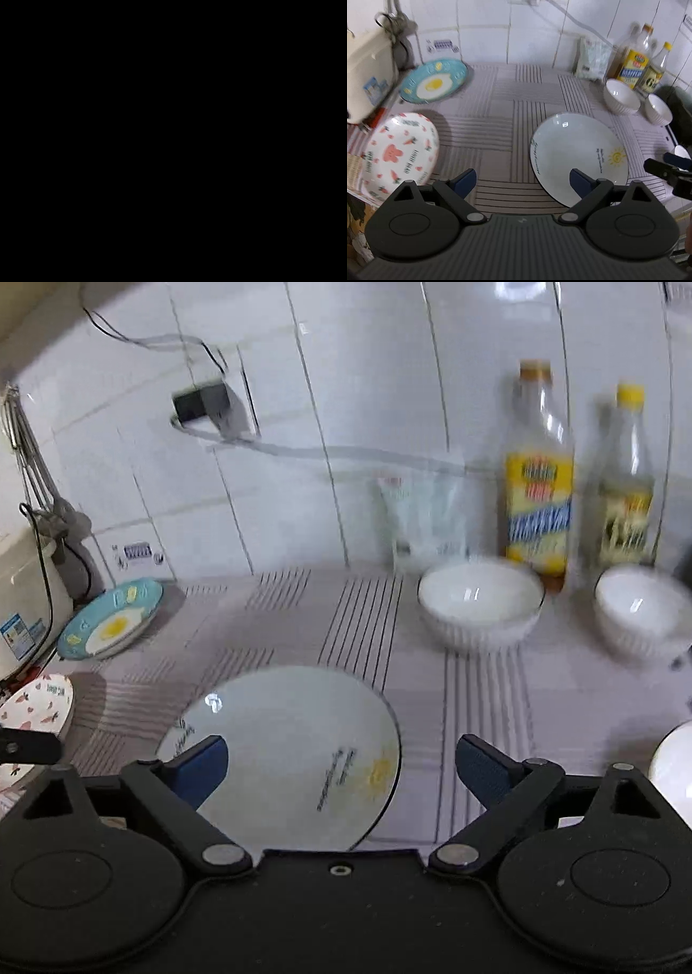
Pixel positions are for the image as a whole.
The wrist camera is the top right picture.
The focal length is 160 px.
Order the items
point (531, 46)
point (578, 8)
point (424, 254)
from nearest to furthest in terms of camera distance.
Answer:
1. point (424, 254)
2. point (578, 8)
3. point (531, 46)

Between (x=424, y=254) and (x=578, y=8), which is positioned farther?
(x=578, y=8)

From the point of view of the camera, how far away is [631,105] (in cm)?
38.9

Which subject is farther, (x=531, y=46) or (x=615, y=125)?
(x=531, y=46)

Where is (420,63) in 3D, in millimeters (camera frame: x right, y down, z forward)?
(-352, -261, 438)

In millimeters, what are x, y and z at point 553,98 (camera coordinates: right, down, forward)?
(83, -98, 396)

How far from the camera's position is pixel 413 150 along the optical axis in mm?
267

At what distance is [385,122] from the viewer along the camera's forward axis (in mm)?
266

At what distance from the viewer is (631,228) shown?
1.83 inches

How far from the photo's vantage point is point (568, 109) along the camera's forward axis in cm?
37.7

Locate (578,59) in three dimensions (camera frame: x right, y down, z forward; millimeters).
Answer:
(192, -259, 468)

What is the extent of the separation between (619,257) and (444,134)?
326mm

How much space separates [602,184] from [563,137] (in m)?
0.238

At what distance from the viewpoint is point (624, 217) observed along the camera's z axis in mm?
54

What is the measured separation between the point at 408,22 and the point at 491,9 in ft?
0.893

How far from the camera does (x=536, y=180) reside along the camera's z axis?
0.266m

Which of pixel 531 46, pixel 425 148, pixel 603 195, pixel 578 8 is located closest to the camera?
pixel 603 195

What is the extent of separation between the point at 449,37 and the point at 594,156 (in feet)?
1.672

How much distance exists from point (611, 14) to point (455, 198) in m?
0.562

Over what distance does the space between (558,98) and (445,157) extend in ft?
0.994

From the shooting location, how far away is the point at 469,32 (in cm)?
38.3

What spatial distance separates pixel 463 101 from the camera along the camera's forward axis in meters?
0.355

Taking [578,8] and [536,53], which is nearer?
[578,8]
